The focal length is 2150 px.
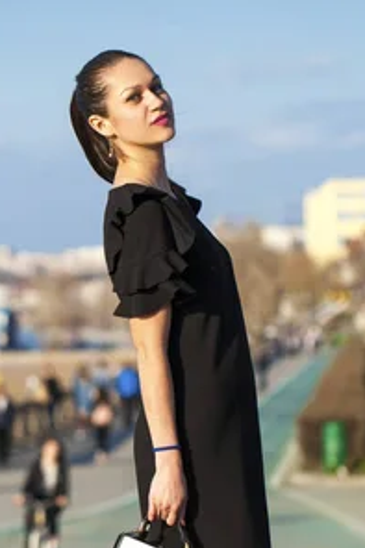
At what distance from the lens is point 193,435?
4.91 metres

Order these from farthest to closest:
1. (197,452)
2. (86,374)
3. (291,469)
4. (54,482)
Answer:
(86,374) > (291,469) > (54,482) > (197,452)

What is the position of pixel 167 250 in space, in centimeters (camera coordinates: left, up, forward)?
(3, 5, 492)

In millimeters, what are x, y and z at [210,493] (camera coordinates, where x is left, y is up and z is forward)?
(-64, -501, 4903)

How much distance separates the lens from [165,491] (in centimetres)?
484

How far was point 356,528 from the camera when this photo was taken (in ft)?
84.7

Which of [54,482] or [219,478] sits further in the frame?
[54,482]

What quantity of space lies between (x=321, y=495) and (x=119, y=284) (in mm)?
27105

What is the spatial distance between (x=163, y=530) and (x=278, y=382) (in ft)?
233

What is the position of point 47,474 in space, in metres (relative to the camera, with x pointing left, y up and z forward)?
(1.13, -1.68, 17.95)

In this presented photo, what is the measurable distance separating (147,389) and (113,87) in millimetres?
753

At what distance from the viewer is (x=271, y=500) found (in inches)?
1238

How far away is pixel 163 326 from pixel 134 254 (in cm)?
18

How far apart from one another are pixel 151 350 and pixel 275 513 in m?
24.0

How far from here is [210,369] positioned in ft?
16.2

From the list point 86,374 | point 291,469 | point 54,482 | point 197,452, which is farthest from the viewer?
point 86,374

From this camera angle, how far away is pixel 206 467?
491 centimetres

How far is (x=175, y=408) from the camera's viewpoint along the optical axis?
16.1ft

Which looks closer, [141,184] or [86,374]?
[141,184]

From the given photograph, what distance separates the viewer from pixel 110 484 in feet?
110

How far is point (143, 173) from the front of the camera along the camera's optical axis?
202 inches

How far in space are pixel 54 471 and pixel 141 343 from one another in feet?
43.3

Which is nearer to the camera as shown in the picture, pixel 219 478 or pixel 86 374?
pixel 219 478
